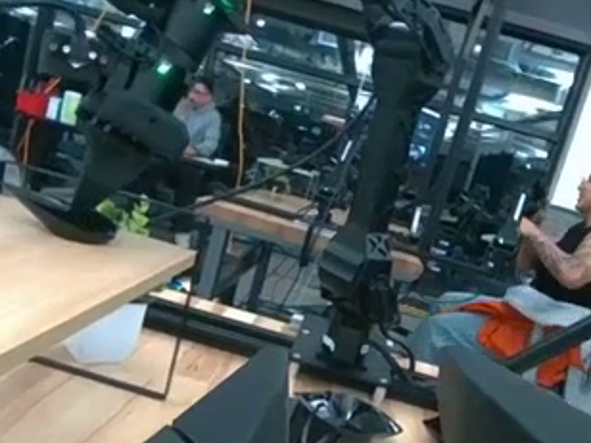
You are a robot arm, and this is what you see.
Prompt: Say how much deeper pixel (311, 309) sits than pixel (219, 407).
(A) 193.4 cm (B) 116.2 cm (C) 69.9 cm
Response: (C)

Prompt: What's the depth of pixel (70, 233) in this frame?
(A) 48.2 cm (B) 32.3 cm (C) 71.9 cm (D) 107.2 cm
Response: (A)

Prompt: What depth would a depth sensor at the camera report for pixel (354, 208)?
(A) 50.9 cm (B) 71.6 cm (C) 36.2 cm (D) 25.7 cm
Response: (B)

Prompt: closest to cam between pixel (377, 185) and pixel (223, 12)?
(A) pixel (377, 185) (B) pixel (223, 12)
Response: (B)

